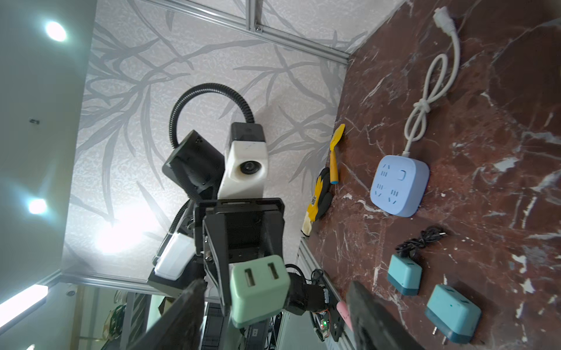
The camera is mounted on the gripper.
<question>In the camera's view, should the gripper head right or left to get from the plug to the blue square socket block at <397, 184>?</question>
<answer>right</answer>
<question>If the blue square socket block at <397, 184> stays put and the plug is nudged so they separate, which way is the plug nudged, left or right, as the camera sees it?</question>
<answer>left</answer>
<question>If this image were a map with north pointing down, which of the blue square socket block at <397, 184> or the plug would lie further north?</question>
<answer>the plug</answer>
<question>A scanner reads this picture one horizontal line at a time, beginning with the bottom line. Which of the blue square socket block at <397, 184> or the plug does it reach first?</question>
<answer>the plug</answer>
